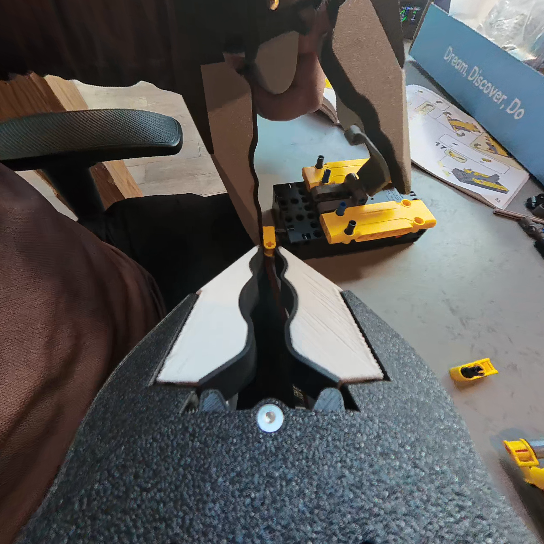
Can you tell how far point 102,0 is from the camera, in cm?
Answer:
about 16.4 cm
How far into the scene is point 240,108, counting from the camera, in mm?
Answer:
about 121 mm
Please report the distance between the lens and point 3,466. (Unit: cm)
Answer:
about 10.8 cm
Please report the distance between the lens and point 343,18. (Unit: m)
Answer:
about 0.108 m
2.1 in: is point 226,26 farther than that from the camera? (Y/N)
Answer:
Y
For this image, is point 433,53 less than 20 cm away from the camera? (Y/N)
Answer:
N
